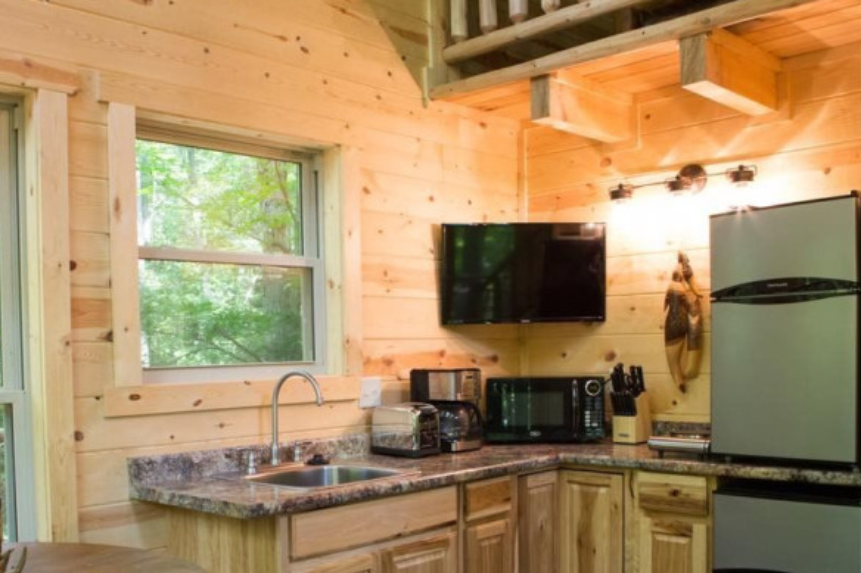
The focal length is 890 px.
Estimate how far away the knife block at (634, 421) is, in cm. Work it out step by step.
Opposite edges: (643, 392), (643, 443)
True size ≈ 21.2 cm
Size in pixels = 443 − 392 = 51 px
Distance = focal length × true size / size in pixels = 890 × 21.2 / 51 = 370.0 cm
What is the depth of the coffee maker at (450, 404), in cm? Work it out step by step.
Opposite edges: (446, 368), (446, 452)
True size ≈ 33.7 cm
Size in pixels = 452 − 368 = 84 px
Distance = focal length × true size / size in pixels = 890 × 33.7 / 84 = 357.1 cm
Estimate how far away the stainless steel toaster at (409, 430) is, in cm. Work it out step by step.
Opposite edges: (369, 432), (440, 432)
True size ≈ 27.1 cm
Size in pixels = 440 − 369 = 71 px
Distance = focal length × true size / size in pixels = 890 × 27.1 / 71 = 339.7 cm
